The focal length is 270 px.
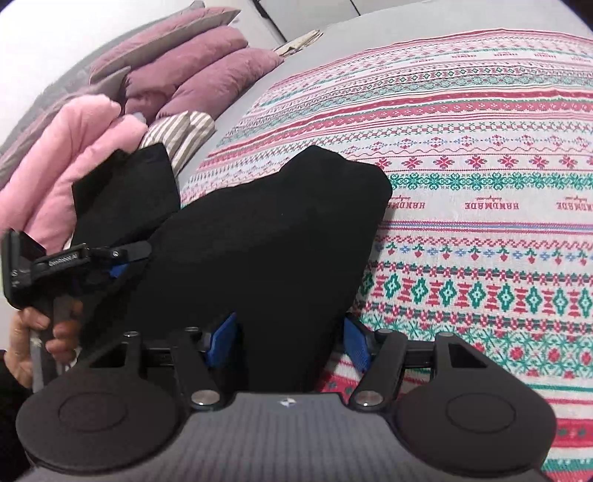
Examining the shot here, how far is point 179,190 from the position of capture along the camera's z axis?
20.74 inches

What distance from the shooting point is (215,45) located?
746 millimetres

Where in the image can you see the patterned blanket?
[482, 185]

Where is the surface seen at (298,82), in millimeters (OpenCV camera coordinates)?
(27, -405, 573)

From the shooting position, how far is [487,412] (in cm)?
4.3

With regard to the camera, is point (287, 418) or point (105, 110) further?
point (105, 110)

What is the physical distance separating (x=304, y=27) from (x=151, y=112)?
1.763 m

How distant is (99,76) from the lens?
22.08 inches

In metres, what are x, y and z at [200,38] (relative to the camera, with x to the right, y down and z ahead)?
(-0.309, -0.759, 0.728)

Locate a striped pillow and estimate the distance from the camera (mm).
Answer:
(178,134), 572 mm

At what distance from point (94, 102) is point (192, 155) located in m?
0.308

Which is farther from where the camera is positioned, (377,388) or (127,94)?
(127,94)

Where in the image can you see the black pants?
(274, 230)

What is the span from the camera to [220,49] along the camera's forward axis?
0.763 m

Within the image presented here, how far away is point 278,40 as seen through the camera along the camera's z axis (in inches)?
71.68

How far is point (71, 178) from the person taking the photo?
472 millimetres

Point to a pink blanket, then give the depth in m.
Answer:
(63, 163), 0.460 m

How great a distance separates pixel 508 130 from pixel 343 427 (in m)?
0.266

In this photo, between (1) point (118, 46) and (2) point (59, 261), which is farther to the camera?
(1) point (118, 46)

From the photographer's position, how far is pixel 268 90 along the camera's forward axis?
0.663m

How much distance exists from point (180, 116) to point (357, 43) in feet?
1.840
